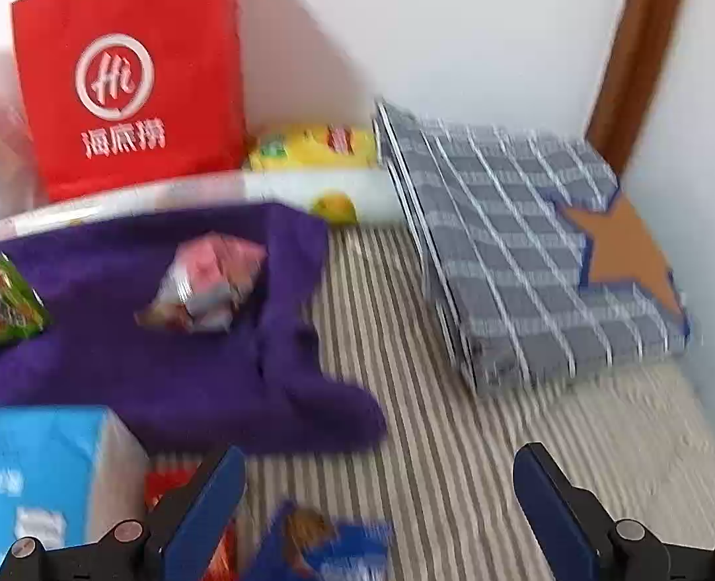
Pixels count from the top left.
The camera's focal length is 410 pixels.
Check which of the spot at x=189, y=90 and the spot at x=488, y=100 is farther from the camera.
The spot at x=488, y=100.
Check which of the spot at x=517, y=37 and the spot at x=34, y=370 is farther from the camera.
The spot at x=517, y=37.
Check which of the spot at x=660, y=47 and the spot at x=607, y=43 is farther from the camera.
The spot at x=607, y=43.
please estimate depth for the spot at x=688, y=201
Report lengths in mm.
355 mm.
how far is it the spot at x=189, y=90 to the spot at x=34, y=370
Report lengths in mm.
261 mm.
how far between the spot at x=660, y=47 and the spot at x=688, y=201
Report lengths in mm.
208 mm.
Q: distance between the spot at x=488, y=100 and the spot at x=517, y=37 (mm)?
96 mm.
